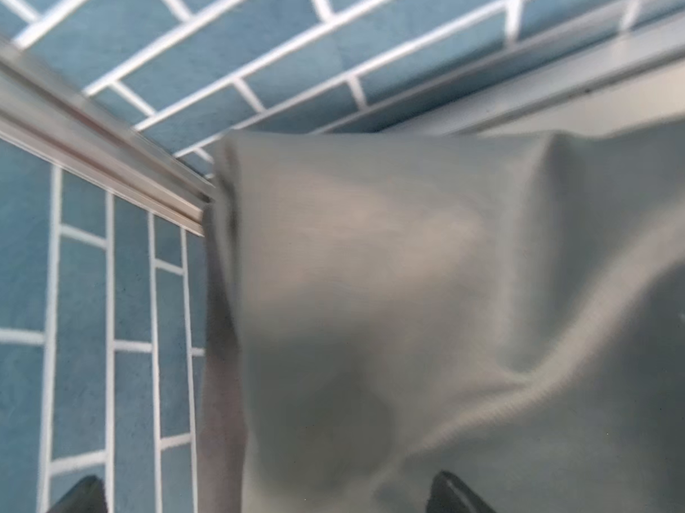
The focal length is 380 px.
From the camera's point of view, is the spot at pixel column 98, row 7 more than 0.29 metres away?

No.

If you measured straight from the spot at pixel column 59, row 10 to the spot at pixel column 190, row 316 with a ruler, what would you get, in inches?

Roughly 9.2 inches.

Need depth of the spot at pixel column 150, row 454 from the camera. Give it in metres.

Roughly 0.245 metres.

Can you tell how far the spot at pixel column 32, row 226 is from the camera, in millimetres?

Roughly 199 millimetres.

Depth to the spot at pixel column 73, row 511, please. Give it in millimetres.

Roughly 67 millimetres.

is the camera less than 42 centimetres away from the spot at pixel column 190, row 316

Yes.

